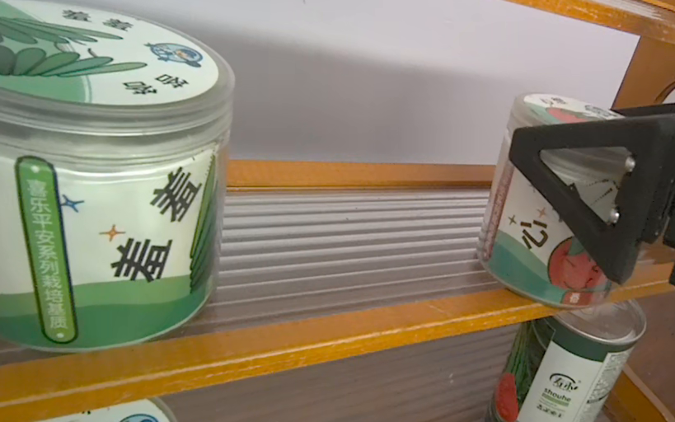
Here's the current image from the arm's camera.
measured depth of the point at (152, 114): 186 millimetres
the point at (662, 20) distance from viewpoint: 258 millimetres
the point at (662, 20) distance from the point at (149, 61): 233 millimetres
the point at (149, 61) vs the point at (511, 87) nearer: The point at (149, 61)
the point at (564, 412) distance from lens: 322 millimetres
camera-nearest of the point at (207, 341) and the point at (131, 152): The point at (131, 152)
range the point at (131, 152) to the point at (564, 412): 273 millimetres
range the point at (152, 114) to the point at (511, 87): 513 millimetres
